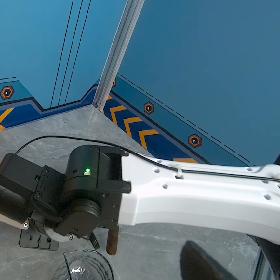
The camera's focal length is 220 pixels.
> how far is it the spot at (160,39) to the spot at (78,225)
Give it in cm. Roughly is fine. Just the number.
72
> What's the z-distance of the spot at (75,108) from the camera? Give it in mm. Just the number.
905
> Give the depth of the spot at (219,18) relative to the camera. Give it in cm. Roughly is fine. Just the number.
72
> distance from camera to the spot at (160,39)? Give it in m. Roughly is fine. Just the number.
0.81
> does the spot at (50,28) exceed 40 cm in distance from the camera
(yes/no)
yes
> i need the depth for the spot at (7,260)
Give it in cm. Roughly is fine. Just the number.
38
